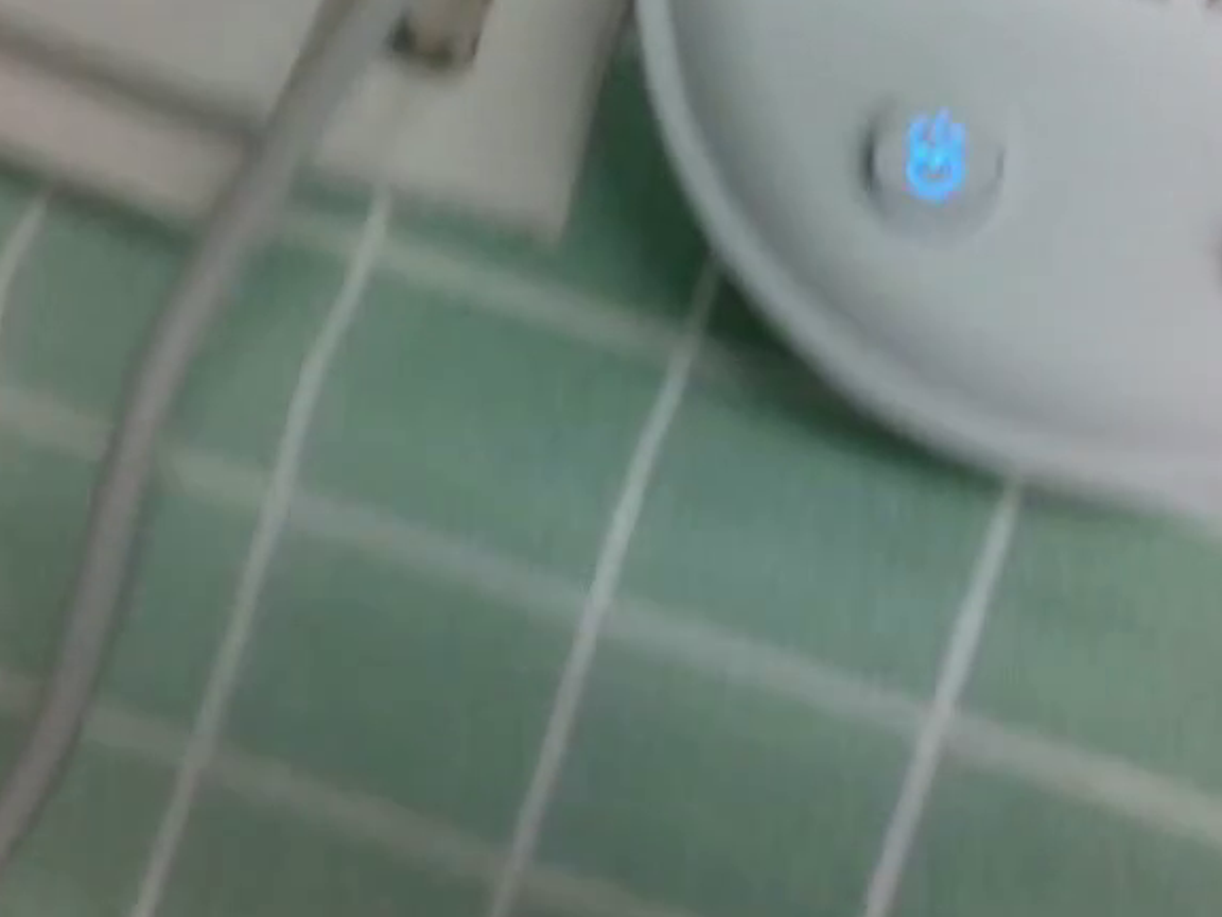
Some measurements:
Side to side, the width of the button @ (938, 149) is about 1.5 cm.
